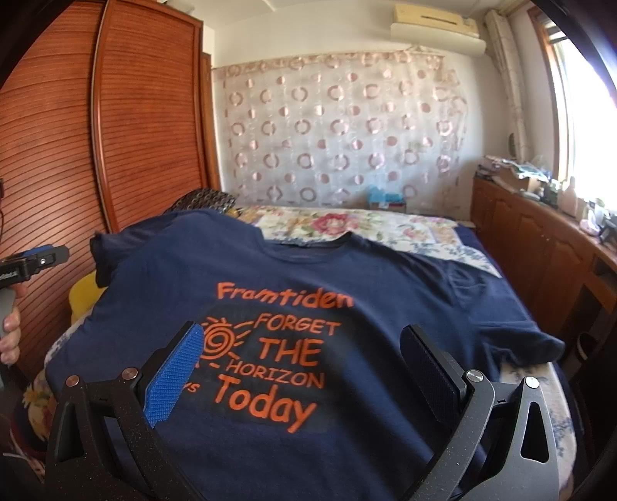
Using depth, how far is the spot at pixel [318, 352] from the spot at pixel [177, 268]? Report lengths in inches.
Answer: 9.8 in.
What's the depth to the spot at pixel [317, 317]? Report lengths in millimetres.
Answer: 268 mm.
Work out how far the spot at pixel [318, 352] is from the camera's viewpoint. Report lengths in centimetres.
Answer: 21.6 cm.
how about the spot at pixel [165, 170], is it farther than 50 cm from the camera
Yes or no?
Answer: Yes.
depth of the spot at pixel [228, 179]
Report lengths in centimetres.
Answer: 227.3 cm.
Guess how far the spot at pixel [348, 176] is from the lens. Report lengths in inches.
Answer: 79.1 in.
